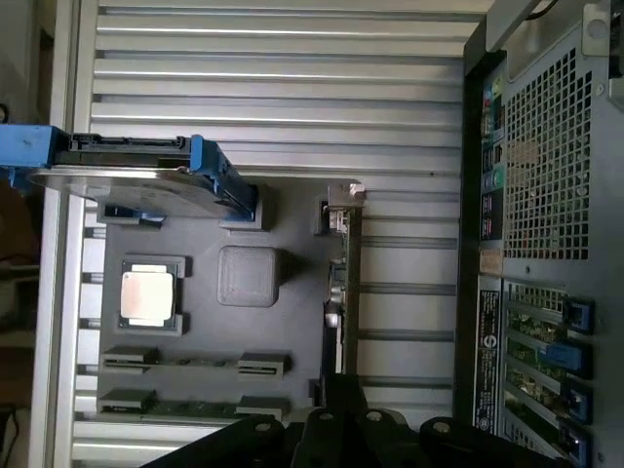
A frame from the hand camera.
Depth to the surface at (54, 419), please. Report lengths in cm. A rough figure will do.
approx. 33 cm
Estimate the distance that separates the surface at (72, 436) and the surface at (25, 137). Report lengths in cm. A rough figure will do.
approx. 28 cm
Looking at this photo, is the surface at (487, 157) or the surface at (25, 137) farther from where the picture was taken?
the surface at (487, 157)
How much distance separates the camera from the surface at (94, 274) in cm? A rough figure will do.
approx. 34 cm
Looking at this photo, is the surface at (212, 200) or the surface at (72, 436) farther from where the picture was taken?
the surface at (72, 436)
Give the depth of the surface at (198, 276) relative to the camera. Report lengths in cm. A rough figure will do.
approx. 33 cm
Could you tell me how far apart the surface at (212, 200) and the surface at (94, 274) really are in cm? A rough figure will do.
approx. 17 cm
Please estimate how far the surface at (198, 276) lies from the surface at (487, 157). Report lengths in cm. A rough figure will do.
approx. 26 cm
